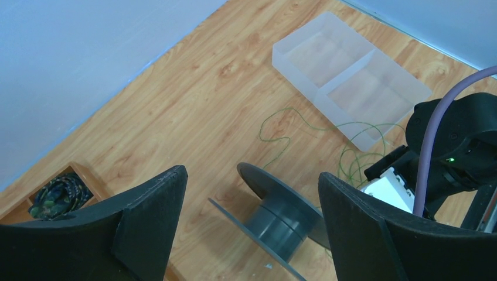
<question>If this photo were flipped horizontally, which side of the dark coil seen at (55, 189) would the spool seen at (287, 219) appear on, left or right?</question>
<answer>Left.</answer>
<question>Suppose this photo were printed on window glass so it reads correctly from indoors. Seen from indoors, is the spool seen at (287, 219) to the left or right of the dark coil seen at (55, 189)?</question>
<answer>Right.</answer>
